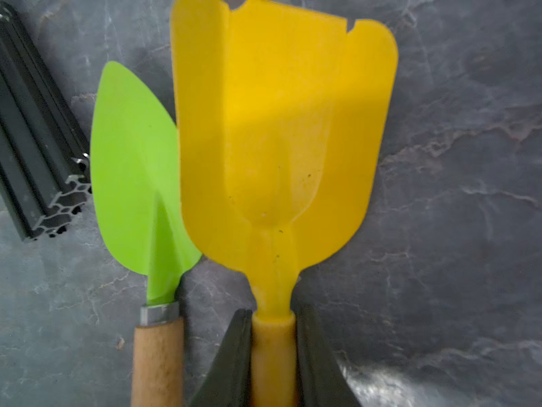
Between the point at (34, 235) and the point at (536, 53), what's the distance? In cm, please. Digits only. 25.0
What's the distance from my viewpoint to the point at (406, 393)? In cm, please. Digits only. 9.1
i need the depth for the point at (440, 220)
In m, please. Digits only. 0.084
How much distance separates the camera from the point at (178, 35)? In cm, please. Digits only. 7.1
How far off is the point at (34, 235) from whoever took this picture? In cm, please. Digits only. 14.1
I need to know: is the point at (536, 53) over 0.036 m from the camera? yes
